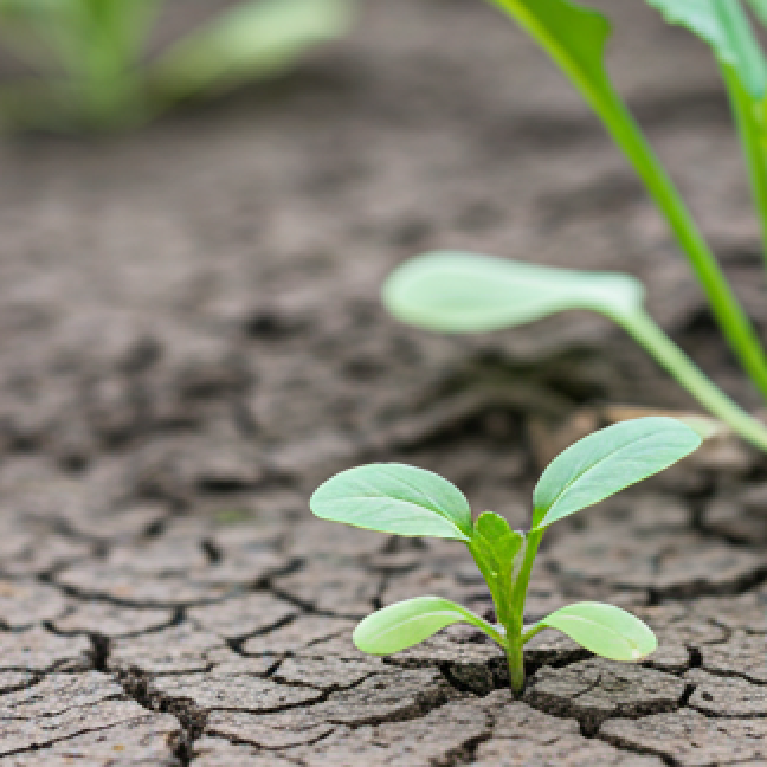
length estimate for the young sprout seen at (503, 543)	6 cm
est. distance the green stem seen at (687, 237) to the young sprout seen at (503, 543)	8 cm
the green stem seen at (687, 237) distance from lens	34 cm
